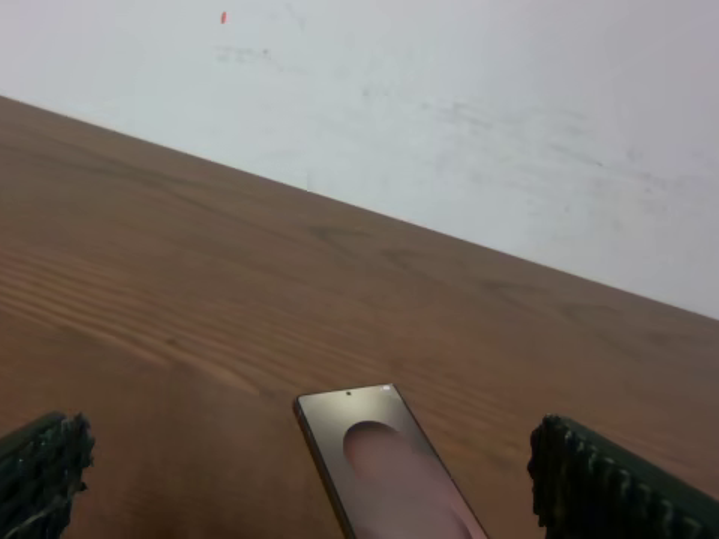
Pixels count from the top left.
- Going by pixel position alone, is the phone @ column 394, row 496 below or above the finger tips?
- below
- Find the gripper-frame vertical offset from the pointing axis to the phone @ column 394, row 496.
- 16.0cm down
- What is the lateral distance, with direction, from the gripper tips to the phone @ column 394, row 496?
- 4.7cm right
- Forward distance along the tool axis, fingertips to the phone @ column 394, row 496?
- 11.6cm
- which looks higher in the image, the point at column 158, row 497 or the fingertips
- the fingertips
